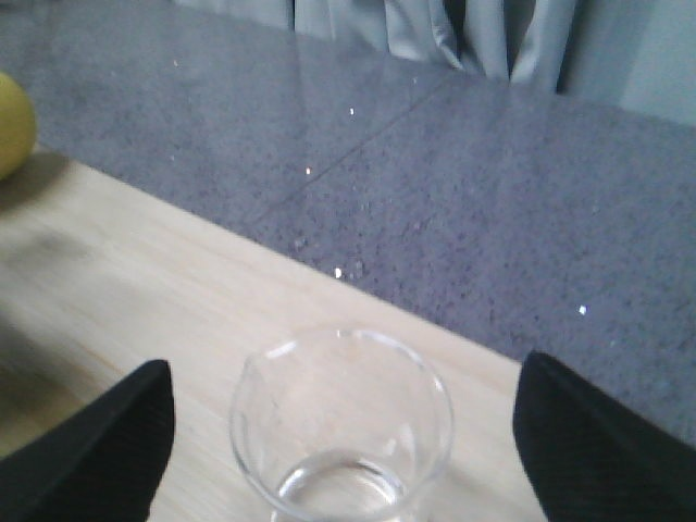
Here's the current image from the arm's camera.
distance camera the lemon at pixel (x=9, y=124)
Tell me briefly. Answer: The camera is 270 millimeters from the lemon at pixel (x=9, y=124).
what's the real distance the lemon at pixel (x=9, y=124) to the point at (x=10, y=164)
Tell me briefly. Answer: 23 millimeters
How far does the point at (x=96, y=198) lie from the point of view of this shot? Tell me briefly. Answer: 291 millimeters, roughly.
Which has the larger distance to the camera, the point at (x=140, y=323) or the point at (x=61, y=32)? Tell me briefly. Answer: That would be the point at (x=61, y=32).
The point at (x=206, y=319) — depth? Tell me briefly. Answer: It's about 220 millimeters away.
please estimate depth for the point at (x=10, y=164)
Tell me briefly. Answer: Roughly 283 millimeters.
whether the point at (x=671, y=423) is farther from the viewer than the point at (x=121, y=406)
True or false? Answer: true
distance from the point at (x=121, y=406) to the point at (x=61, y=32)? Tell me briefly. Answer: approx 618 millimeters
